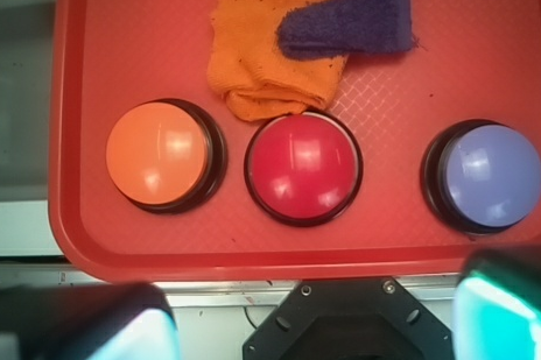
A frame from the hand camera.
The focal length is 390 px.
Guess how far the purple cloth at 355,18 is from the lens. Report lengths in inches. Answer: 11.2 inches.
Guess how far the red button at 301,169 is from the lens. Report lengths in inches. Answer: 11.0 inches.
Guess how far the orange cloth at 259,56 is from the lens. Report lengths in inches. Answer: 11.4 inches.
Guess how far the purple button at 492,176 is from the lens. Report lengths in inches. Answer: 11.0 inches.
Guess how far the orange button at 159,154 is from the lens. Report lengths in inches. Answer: 11.0 inches.
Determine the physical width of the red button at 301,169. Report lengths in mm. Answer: 86 millimeters.
